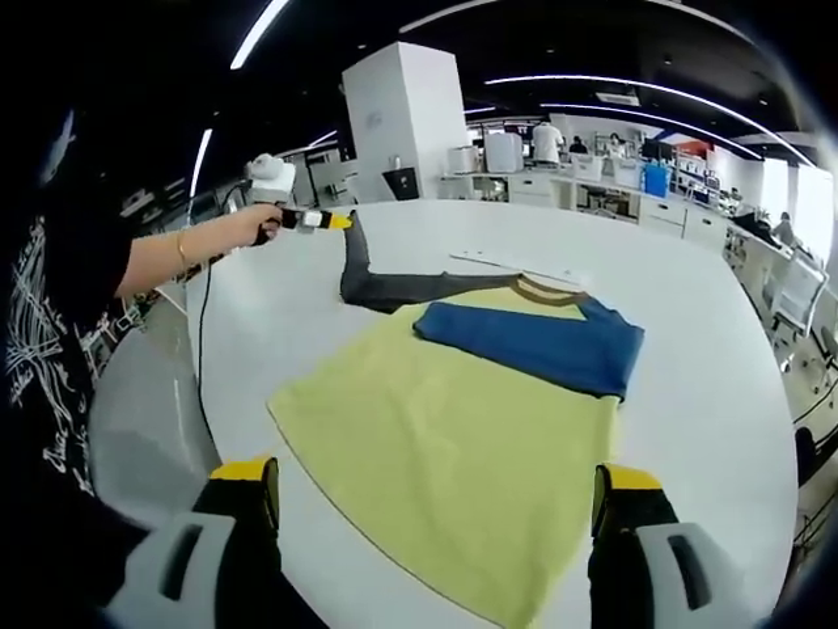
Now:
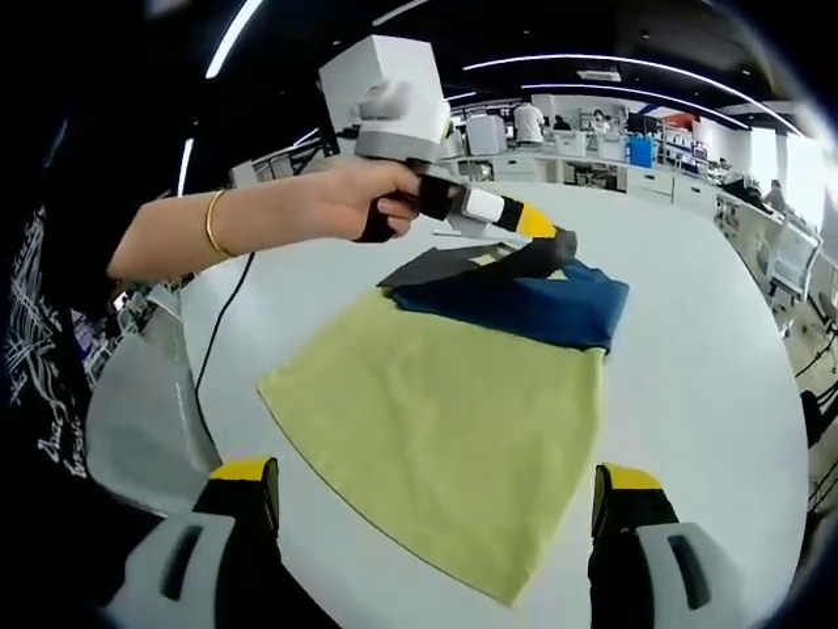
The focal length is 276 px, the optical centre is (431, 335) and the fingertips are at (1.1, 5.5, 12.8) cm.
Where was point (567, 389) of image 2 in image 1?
[582, 437]
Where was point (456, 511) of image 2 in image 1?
[470, 548]
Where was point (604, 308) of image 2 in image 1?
[620, 354]
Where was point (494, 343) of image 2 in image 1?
[512, 383]
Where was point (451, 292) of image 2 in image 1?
[471, 325]
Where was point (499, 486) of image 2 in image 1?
[513, 527]
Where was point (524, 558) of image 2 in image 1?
[533, 592]
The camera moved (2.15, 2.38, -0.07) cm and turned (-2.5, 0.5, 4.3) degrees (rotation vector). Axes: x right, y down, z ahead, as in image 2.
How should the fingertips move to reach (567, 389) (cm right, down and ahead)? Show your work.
Match in image 1: (582, 437)
Lens distortion: too large to triangulate
Estimated depth ≈ 22.0 cm
Right of the camera ≈ 12.0 cm
Down from the camera ≈ 4.8 cm
Offset = (right, down, depth) - fingertips = (12.0, 4.8, 22.0) - (1.1, 5.5, 12.8) = (10.9, -0.7, 9.2) cm
Between the fingers? no
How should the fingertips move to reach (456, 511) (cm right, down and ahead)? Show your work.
Match in image 1: (470, 548)
Lens distortion: too large to triangulate
Estimated depth ≈ 16.4 cm
Right of the camera ≈ 1.7 cm
Down from the camera ≈ 12.3 cm
Offset = (right, down, depth) - fingertips = (1.7, 12.3, 16.4) - (1.1, 5.5, 12.8) = (0.6, 6.8, 3.6) cm
Between the fingers? no
